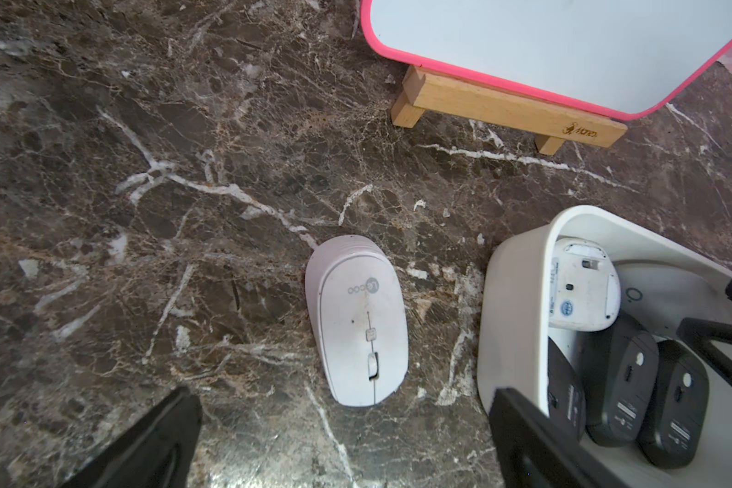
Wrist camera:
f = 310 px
The estimated depth of the white mouse at [353, 289] from the camera is 18 cm.
I need to move sideways to line up with the wooden easel at [436, 92], and the move is 6 cm to the right.
Centering the tool tip on the hidden black mouse at [669, 437] calls for a sideways translation of 24 cm to the right.
The forward offset of the hidden black mouse at [669, 437] from the gripper's fingertips along the gripper's pointing direction is 8 cm.
